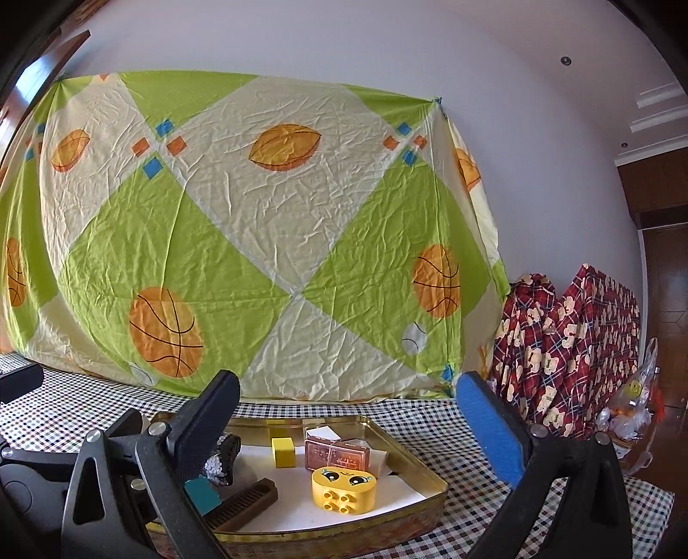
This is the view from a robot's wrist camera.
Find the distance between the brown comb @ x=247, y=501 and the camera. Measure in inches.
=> roughly 6.7 inches
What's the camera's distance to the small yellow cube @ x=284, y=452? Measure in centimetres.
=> roughly 26.2 centimetres
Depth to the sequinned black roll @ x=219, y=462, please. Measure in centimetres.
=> roughly 18.1 centimetres
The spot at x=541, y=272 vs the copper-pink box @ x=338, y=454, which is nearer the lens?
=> the copper-pink box @ x=338, y=454
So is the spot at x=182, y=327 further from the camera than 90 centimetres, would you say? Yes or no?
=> no
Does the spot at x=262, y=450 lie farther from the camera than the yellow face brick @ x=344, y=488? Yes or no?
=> yes
